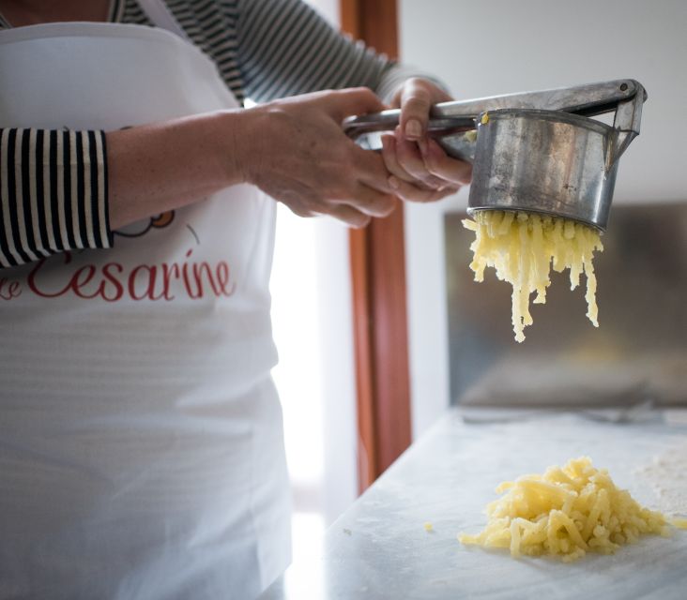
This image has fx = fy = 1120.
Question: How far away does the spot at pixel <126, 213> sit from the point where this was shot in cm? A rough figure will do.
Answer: 76

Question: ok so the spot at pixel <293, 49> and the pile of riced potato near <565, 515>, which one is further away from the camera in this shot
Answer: spot at pixel <293, 49>

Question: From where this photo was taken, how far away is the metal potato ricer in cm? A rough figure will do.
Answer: 69

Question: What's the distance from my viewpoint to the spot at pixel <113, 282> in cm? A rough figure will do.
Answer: 81

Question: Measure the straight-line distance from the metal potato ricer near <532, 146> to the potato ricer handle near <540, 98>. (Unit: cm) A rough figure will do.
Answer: 4

